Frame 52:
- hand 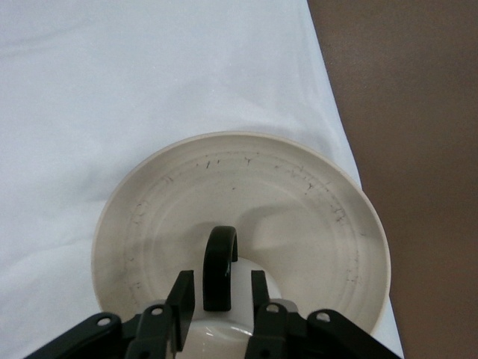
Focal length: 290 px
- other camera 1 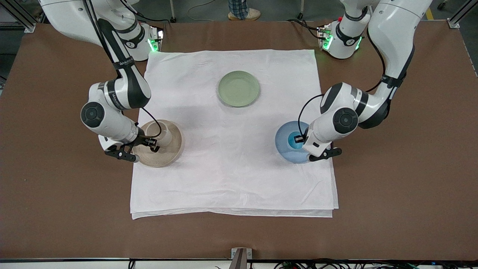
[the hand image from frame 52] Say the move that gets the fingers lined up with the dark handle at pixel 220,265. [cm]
0 left, 1 up
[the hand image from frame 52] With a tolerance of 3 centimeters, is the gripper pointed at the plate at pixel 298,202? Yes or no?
No
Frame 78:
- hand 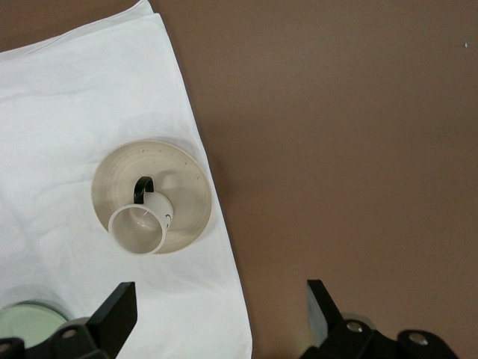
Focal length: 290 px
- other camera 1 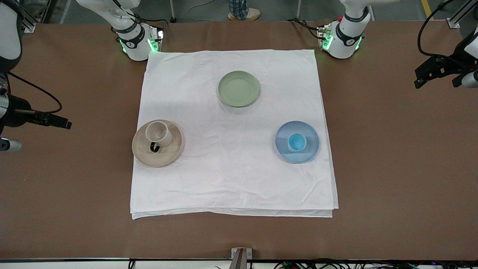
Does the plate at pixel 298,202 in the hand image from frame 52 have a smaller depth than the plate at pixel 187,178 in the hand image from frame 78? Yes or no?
Yes
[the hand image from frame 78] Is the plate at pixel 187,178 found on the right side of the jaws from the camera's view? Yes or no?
No
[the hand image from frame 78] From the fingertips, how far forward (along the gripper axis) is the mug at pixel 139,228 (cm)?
40
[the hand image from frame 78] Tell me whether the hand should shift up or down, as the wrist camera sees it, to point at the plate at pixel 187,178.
up
